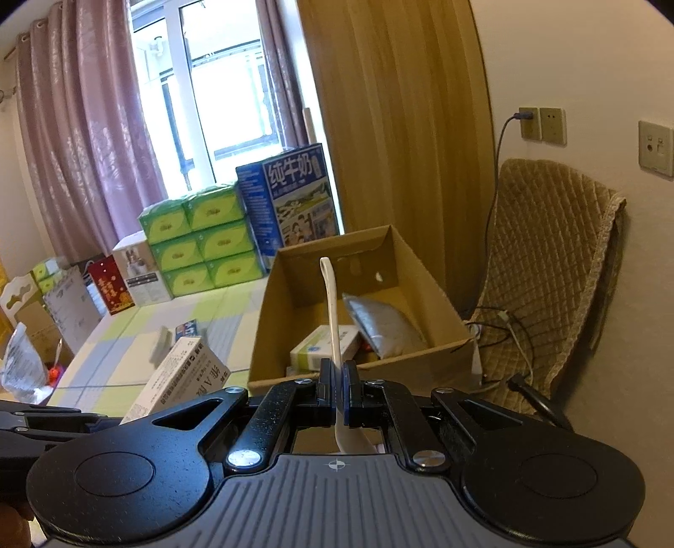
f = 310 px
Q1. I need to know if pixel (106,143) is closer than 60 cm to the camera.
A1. no

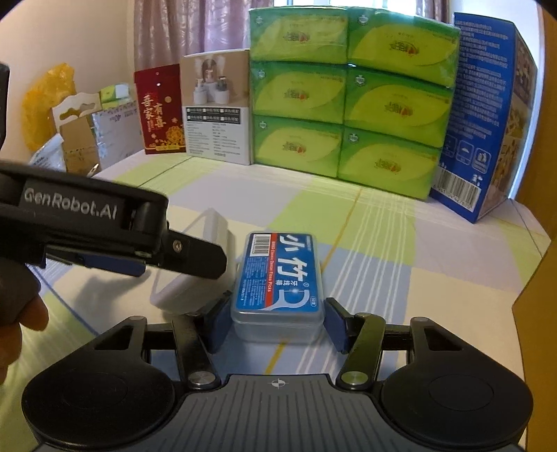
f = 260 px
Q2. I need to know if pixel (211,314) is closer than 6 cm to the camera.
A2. no

